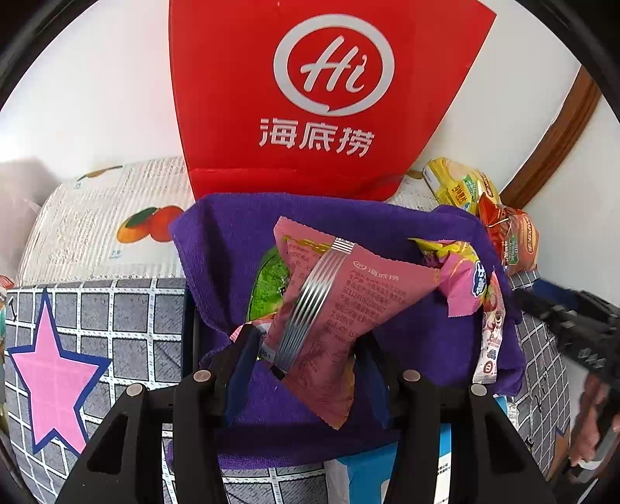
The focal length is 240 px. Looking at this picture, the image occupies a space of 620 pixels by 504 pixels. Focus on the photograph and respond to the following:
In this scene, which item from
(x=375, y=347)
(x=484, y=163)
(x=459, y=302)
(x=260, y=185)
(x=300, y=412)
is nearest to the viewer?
(x=375, y=347)

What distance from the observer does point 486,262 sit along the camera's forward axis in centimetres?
23.5

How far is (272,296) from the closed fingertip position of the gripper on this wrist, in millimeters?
31

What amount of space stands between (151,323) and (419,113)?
0.283 m

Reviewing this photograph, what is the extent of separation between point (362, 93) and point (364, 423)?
25.1 centimetres

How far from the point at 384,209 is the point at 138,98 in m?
0.316

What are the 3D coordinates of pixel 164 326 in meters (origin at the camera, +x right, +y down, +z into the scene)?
(-0.114, 0.046, 0.163)

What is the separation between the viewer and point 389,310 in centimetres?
9.0

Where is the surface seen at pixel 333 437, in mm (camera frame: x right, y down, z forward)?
(20, 124, 143)

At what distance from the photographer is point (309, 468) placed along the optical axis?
0.134 meters

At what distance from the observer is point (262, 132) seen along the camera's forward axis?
0.164 metres

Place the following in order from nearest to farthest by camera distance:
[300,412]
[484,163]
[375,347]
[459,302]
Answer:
[375,347] < [300,412] < [459,302] < [484,163]

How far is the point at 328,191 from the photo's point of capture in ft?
0.761

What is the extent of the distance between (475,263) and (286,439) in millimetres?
219

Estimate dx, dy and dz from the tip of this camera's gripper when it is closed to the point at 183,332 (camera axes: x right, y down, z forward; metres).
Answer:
(-0.080, 0.007, 0.007)

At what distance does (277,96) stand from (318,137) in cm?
5.1

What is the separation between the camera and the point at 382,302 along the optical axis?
3.54 inches

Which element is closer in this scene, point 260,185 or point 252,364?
point 252,364

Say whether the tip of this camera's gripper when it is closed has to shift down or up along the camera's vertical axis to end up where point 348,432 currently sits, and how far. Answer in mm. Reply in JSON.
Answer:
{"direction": "down", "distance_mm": 89}

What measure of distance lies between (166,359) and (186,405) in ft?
0.402

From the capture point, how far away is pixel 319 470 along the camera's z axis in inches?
5.30

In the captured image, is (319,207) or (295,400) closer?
(295,400)

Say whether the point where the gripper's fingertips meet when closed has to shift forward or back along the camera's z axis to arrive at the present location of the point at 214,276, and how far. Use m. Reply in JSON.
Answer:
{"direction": "forward", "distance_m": 0.042}

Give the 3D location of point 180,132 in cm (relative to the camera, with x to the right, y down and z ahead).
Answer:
(-10.0, -10.9, 14.7)

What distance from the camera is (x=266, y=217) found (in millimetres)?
204

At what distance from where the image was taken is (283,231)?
0.111 m

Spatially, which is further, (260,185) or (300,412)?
(260,185)
